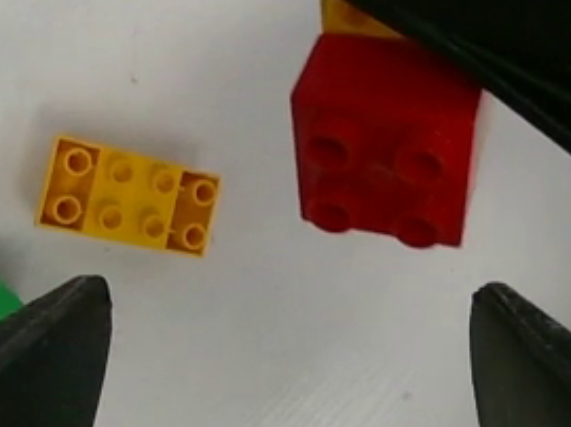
Q: Check which of the surface at x=542, y=273 and the surface at x=225, y=282 is farther from the camera. Format: JSON
A: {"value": "surface at x=542, y=273"}
Q: Depth of the surface at x=430, y=168 from the viewer, in metres? Format: JSON
A: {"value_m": 0.138}
Q: what is the distance from camera to the surface at x=240, y=223 minus the distance to the surface at x=453, y=47
In metres, please. Format: JSON
A: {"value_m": 0.204}
